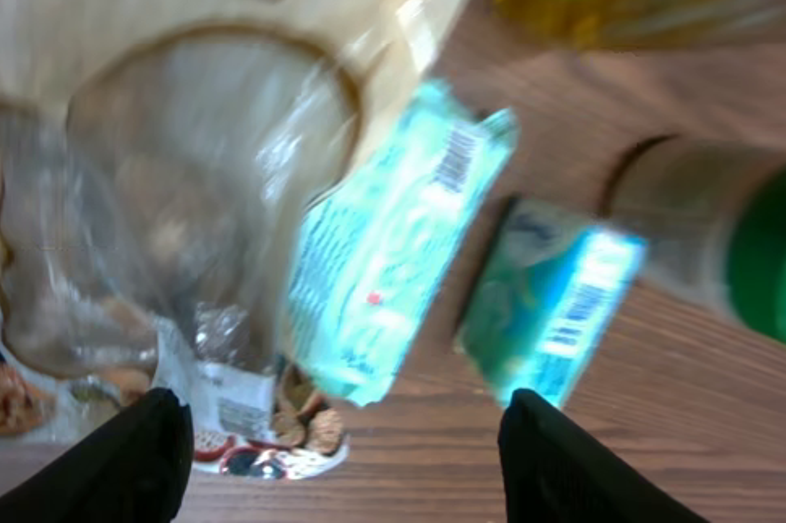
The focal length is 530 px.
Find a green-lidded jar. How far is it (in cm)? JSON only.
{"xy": [736, 206], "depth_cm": 17.8}
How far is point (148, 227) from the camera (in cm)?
13.8
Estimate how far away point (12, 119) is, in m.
0.135
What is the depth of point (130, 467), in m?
0.071
